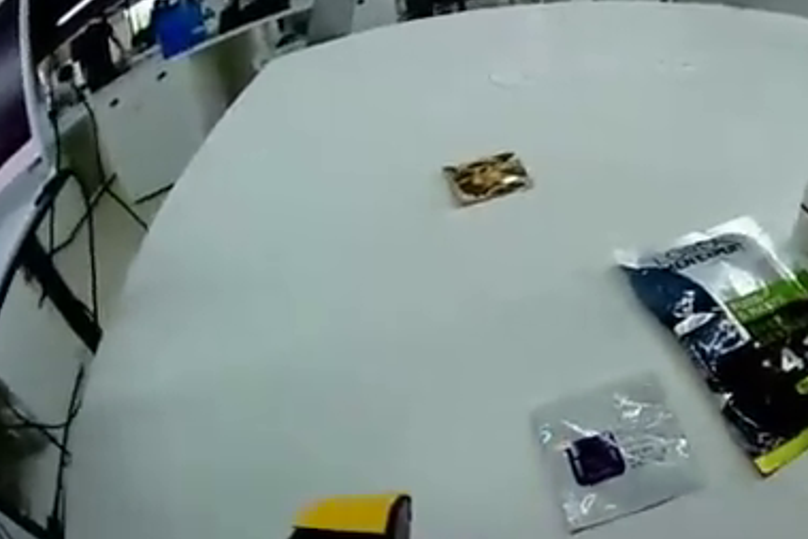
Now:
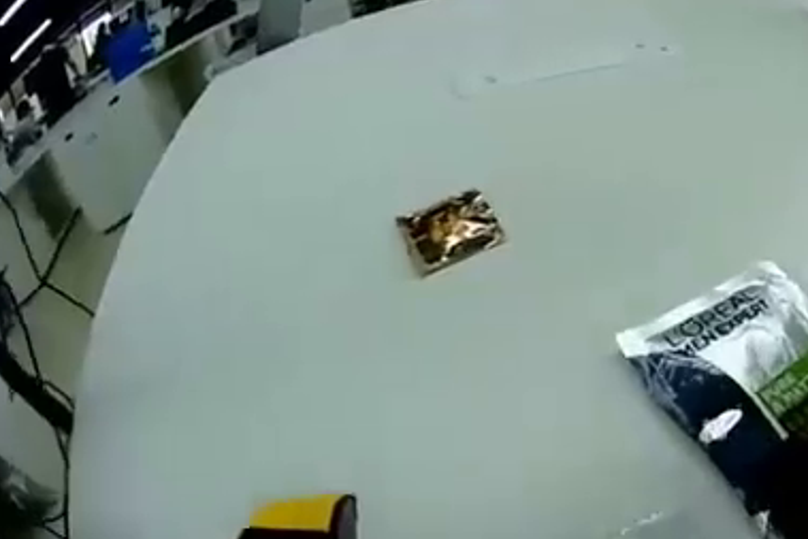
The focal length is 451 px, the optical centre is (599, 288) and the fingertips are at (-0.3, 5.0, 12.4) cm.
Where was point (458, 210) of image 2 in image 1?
[495, 164]
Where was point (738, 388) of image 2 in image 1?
[710, 298]
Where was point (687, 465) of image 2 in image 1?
[662, 350]
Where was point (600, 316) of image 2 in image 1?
[602, 243]
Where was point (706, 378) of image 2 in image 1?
[684, 288]
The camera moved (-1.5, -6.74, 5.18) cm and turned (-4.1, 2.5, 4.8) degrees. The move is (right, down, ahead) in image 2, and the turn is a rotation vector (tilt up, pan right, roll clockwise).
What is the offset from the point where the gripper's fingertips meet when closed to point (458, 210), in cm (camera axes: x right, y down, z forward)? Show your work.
Same point in image 1: (495, 164)
Lens distortion: small
With the camera's turn undone = (495, 164) rotated by (4.1, -2.5, -4.8) degrees = (460, 137)
Parallax in y = 137 - 210 = -73 px
Pixels from centre = 137 - 288 = -151 px
Depth = (focal length * move down - pixels from centre * move ahead) / parallax = (451 * (-6.74) - (-151) * 5.18) / (-73) = (-3039.74 - (-782.18)) / (-73) = -2257.56 / (-73) = 30.9 cm
Right of the camera ≈ -10.1 cm
Down from the camera ≈ -5.7 cm
Offset = (right, down, depth) - fingertips = (-10.1, -5.7, 30.9) - (-0.3, 5.0, 12.4) = (-9.8, -10.7, 18.5) cm
Would closing now pinch that exact spot? no
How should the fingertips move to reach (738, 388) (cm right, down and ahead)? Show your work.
Same point in image 1: (710, 298)
Lens distortion: small
With the camera's turn undone = (710, 298) rotated by (4.1, -2.5, -4.8) degrees = (689, 257)
Parallax in y = 257 - 388 = -131 px
Pixels from centre = 257 - 288 = -31 px
Depth = (focal length * move down - pixels from centre * move ahead) / parallax = (451 * (-6.74) - (-31) * 5.18) / (-131) = (-3039.74 - (-160.58)) / (-131) = -2879.16 / (-131) = 22.0 cm
Right of the camera ≈ 7.2 cm
Down from the camera ≈ 5.2 cm
Offset = (right, down, depth) - fingertips = (7.2, 5.2, 22.0) - (-0.3, 5.0, 12.4) = (7.5, 0.2, 9.6) cm
Would closing now pinch that exact spot? no
